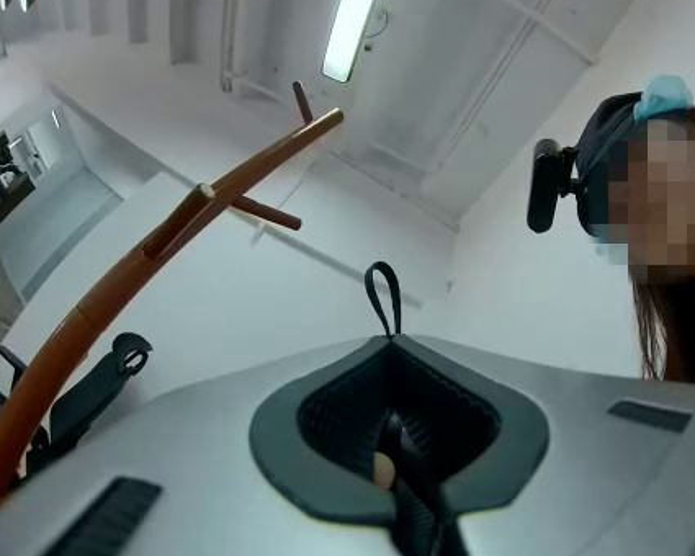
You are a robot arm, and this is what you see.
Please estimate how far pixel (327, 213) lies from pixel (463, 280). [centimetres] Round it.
Approximately 111 centimetres.

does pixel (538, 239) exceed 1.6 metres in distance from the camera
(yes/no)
No

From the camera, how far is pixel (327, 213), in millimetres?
Roughly 1793 millimetres.

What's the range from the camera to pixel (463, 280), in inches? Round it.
65 inches or so.

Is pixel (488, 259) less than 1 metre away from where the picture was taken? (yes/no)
No

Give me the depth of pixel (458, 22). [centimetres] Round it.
Maybe 98 centimetres.

